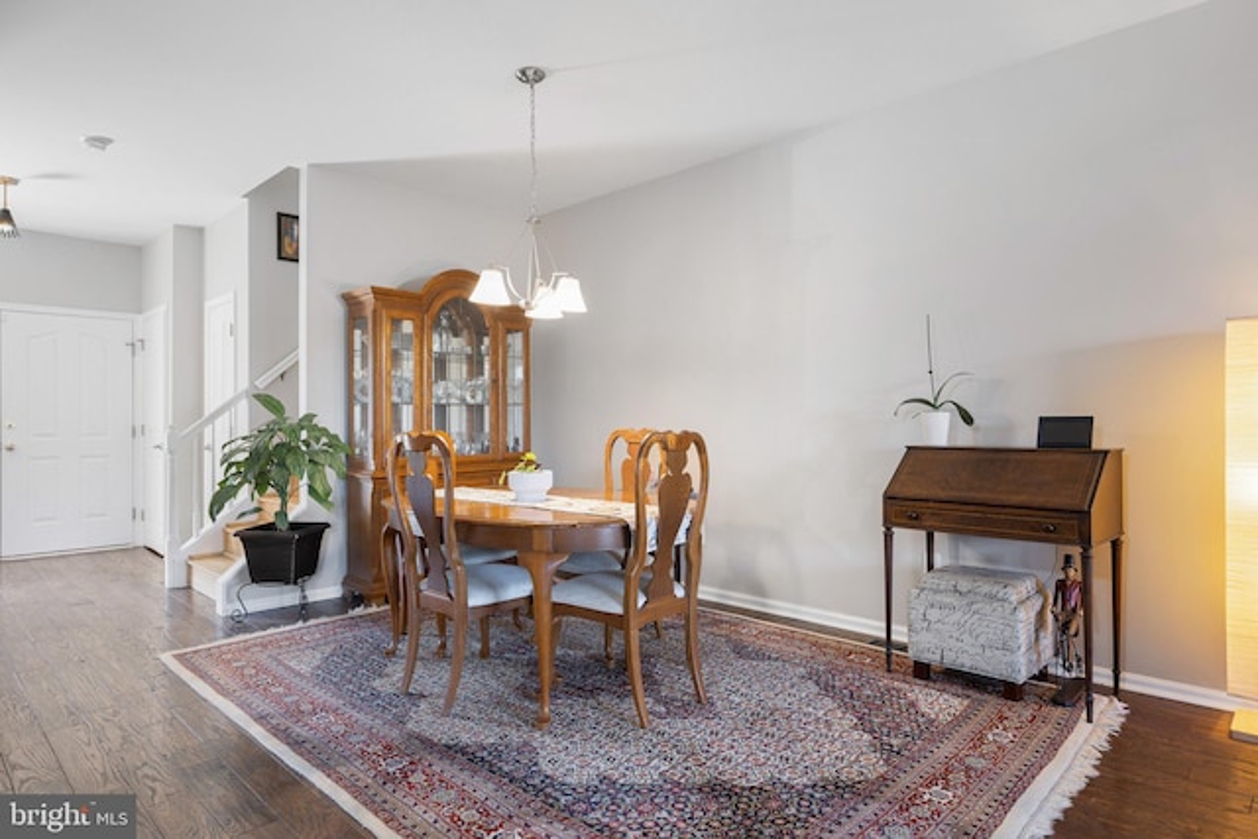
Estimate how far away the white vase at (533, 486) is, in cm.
323.0
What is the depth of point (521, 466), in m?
3.275
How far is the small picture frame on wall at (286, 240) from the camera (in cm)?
532.8
